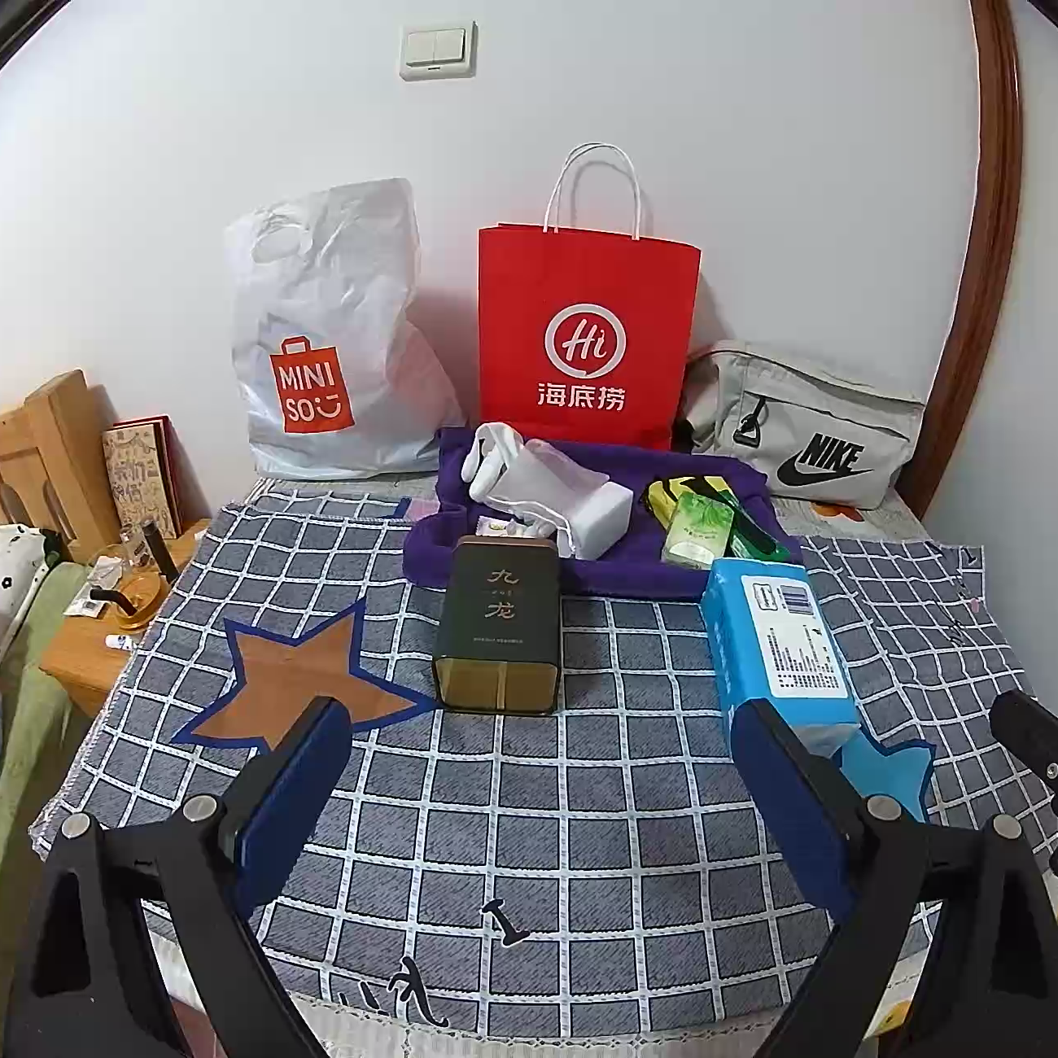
direction to move the grey Nike pouch to reach the red paper bag at (587, 326), left or right: left
The horizontal direction the grey Nike pouch must move in the image to reach the dark tea tin at (499, 627) is left.
In camera directions, the white Miniso plastic bag at (322, 343) must be moved to the dark tea tin at (499, 627) by 177 mm to the right, 247 mm down and 86 mm back.
